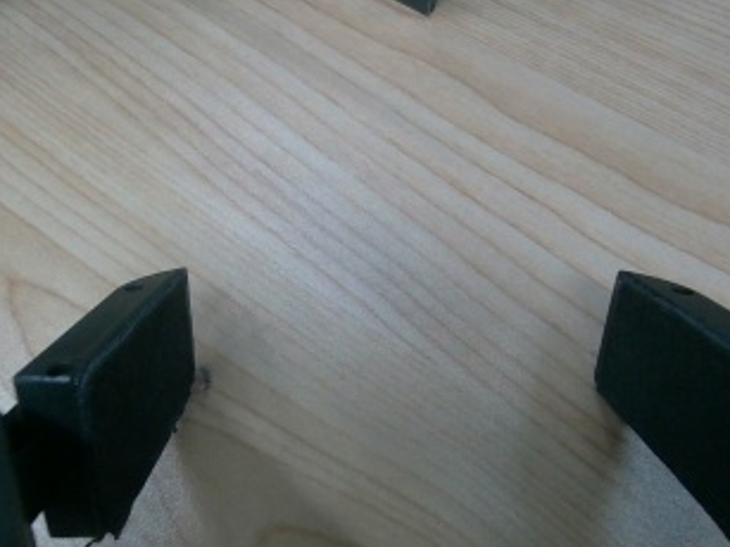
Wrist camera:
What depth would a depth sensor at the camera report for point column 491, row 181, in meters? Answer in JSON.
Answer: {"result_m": 0.13}
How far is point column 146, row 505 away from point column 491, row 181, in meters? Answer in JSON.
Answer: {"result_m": 0.10}
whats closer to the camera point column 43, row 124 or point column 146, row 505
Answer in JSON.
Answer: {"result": "point column 146, row 505"}
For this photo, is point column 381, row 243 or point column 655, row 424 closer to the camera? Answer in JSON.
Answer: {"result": "point column 655, row 424"}
